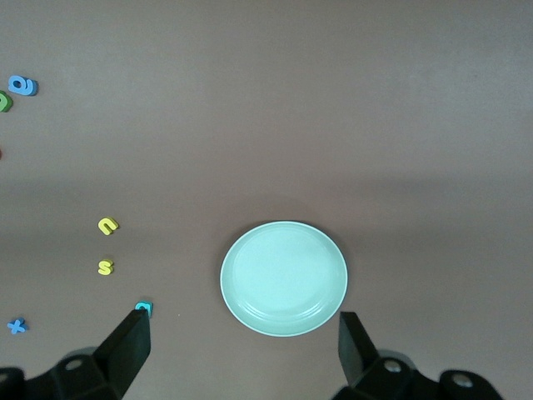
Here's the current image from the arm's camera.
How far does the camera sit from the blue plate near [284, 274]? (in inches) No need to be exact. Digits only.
21

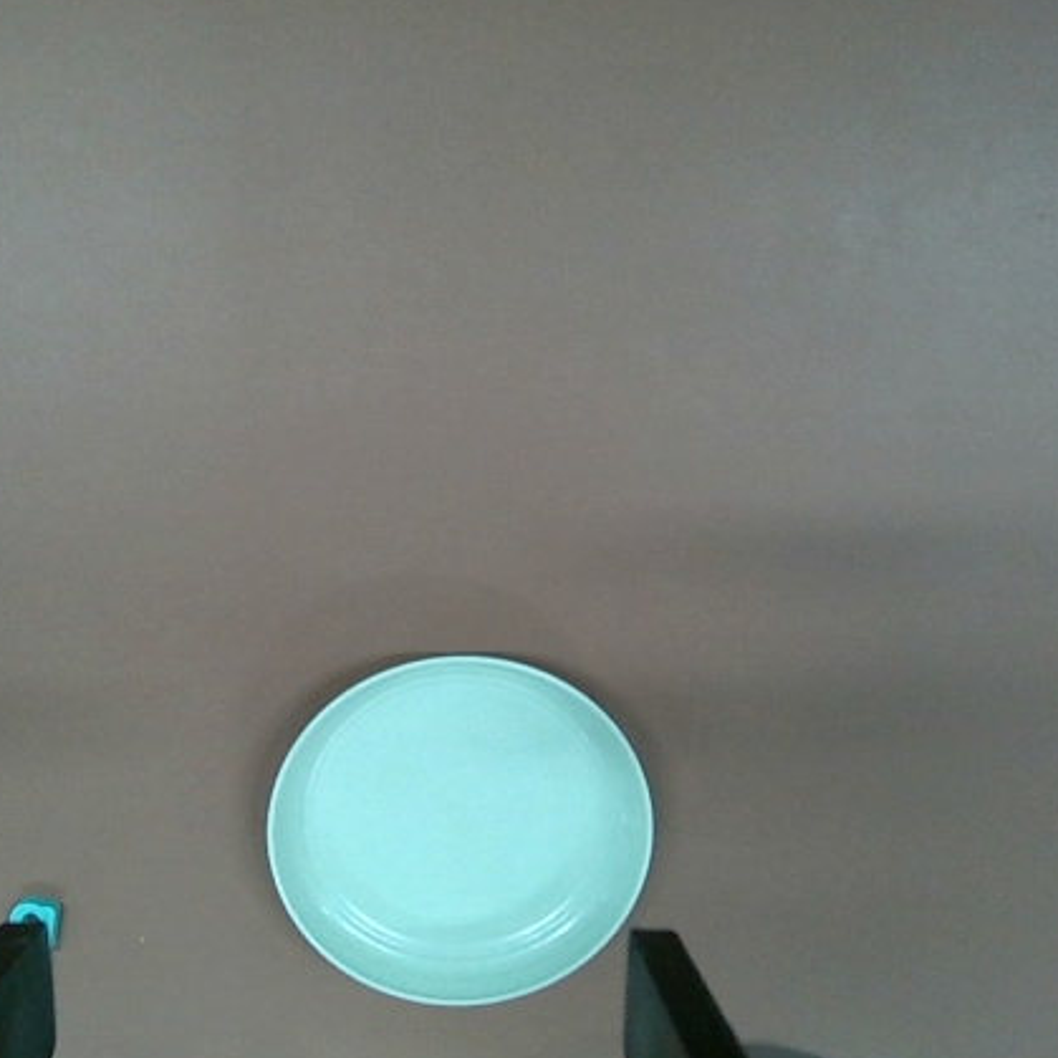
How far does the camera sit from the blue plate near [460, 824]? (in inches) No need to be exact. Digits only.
21

